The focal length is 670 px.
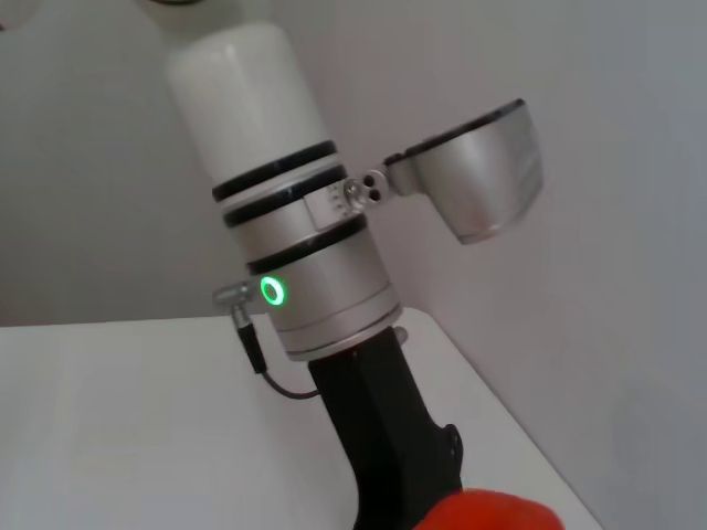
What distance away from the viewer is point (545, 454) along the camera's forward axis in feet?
1.987

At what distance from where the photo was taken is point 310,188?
27.3cm

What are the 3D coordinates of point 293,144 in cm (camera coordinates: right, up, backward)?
(-2.8, 5.0, -27.5)

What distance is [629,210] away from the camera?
48.1 centimetres

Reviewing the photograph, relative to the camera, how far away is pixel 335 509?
51.0 cm

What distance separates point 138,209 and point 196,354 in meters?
0.318

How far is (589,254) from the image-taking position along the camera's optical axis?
521 mm

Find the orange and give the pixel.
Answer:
[486,511]

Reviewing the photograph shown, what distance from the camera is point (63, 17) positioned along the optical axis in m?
0.785

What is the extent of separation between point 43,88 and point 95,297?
0.300 m

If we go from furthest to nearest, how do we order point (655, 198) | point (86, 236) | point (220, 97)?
1. point (86, 236)
2. point (655, 198)
3. point (220, 97)

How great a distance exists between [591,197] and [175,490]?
385 mm

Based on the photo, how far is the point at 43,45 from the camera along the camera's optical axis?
80.1cm

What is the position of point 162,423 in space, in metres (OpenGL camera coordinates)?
(-0.168, -0.134, -0.572)

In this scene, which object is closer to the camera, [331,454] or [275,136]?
[275,136]

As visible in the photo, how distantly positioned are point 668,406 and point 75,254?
0.775 meters

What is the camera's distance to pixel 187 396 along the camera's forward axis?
60.7 centimetres

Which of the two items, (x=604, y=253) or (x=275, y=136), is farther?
(x=604, y=253)
